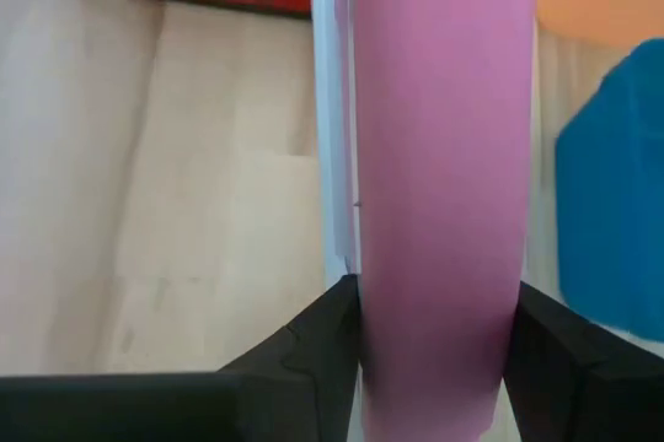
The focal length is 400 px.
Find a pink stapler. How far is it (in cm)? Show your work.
Pixel: (443, 195)
Edge pixels: (362, 221), (525, 221)
Size in pixels = 525 - 362 = 163 px
Real size ≈ 3.1 cm
Distance = focal length · real size / size in pixels = 400 · 3.1 / 163 = 7.6 cm
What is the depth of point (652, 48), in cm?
16.9
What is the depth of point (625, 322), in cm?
15.8
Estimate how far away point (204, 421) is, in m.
0.036
